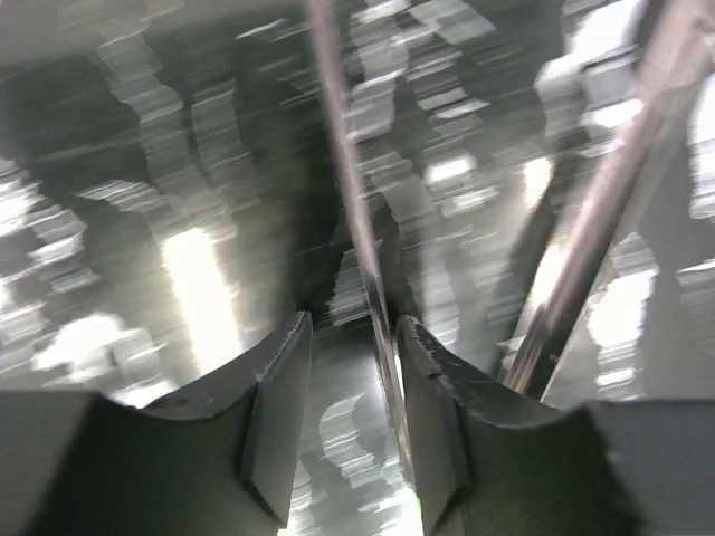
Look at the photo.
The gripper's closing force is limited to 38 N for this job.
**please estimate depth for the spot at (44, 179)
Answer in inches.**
5.3 inches, roughly.

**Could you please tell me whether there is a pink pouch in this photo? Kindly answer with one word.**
No

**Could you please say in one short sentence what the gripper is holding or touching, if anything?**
A thin, greyish rod is between the gripper's two dark fingers.

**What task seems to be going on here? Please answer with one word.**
Grasping

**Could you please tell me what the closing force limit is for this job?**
38 N

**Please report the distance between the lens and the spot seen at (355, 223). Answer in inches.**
Maybe 5.7 inches.

